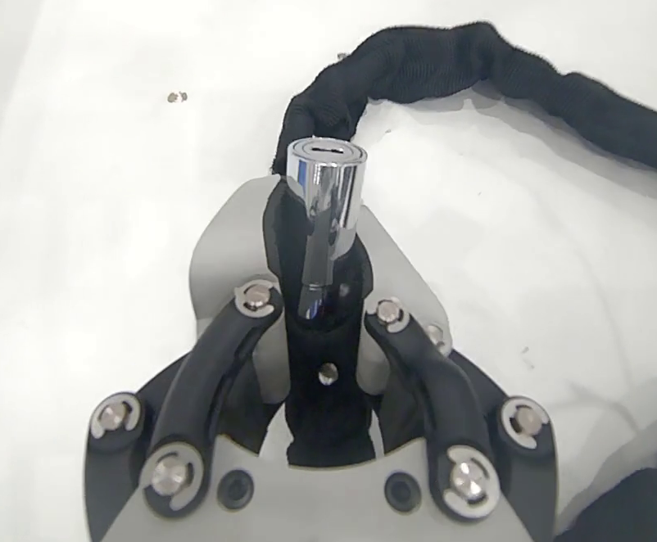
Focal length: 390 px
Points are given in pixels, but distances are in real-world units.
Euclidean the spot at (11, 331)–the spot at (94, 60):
129 mm
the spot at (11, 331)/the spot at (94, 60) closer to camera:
the spot at (11, 331)
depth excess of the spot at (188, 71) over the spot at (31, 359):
23 mm
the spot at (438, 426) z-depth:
70 mm
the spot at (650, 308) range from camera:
136 mm
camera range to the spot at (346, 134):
147 mm
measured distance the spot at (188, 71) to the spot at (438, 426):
176 mm
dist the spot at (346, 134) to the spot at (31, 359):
146 mm
